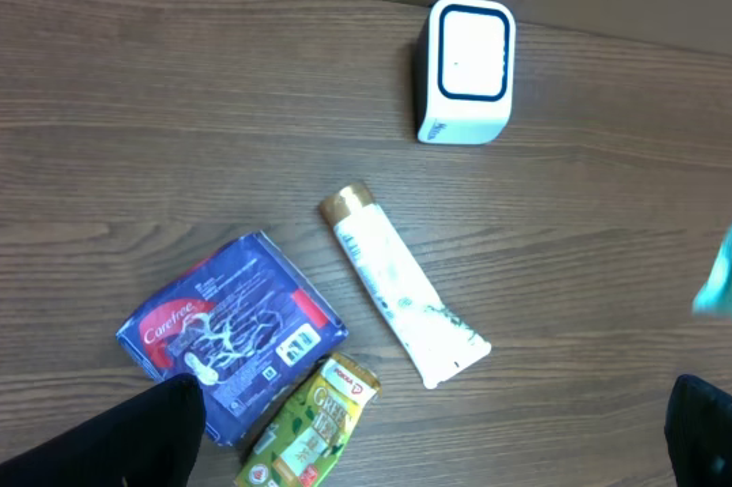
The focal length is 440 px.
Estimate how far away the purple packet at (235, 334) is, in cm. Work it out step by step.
True size ≈ 12.1 cm
Edges: (179, 276), (286, 387)
Size in the image = √((286 − 179)² + (387 − 276)²) = 154 px
Depth = focal length × true size / size in the image = 440 × 12.1 / 154 = 34.6 cm
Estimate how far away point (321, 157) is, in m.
0.445
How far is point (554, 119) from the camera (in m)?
0.533
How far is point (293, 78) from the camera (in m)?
0.448
